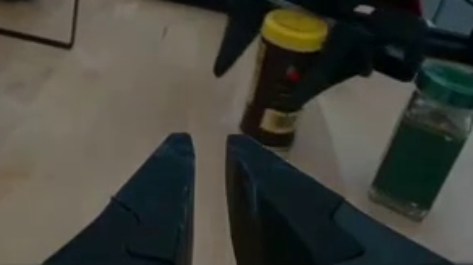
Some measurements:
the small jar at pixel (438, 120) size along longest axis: 4.4 inches.
